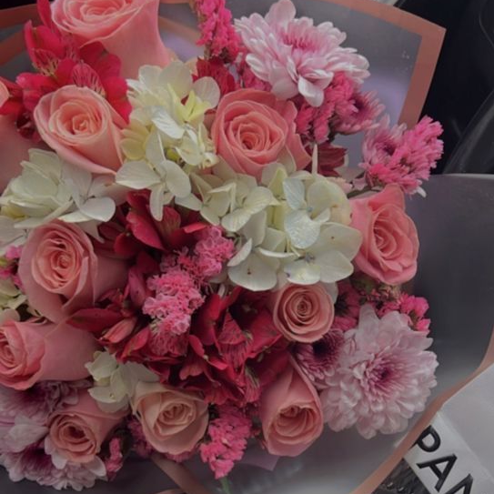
Depth estimate for the pink chrysanthemum @ (379, 377), please. I need it in metres. 0.690
Report the depth value at the pink rose @ (114, 20). I need it in metres. 0.640
How far back from the lens is the spot at (199, 416) in metres? 0.676
Estimate the distance that separates the spot at (199, 416) and the pink rose @ (114, 20). I need it in metres. 0.203
distance from camera to the spot at (77, 408) in metres? 0.686
